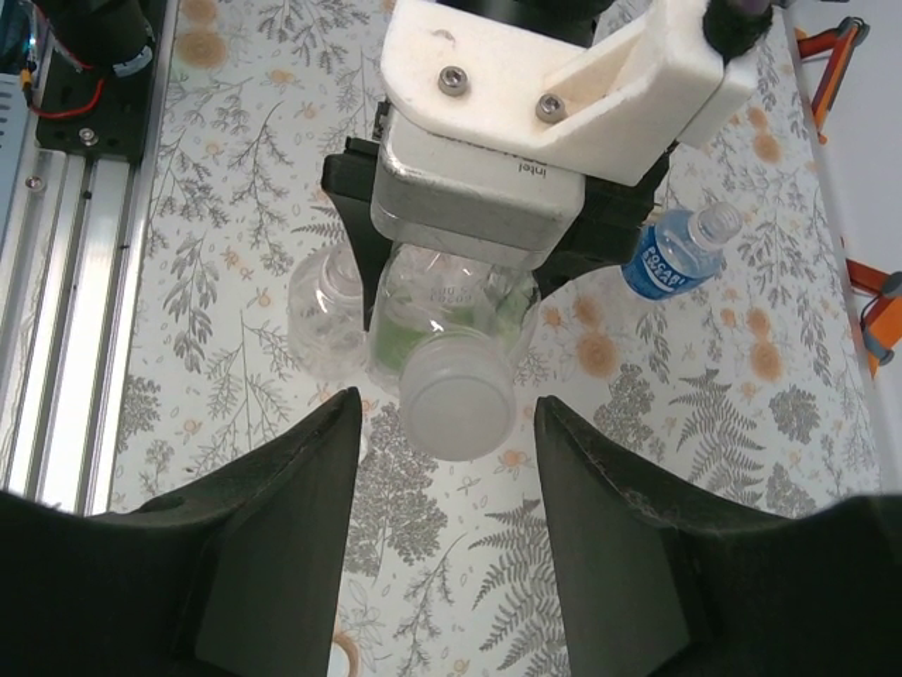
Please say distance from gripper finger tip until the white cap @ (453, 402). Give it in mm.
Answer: 4
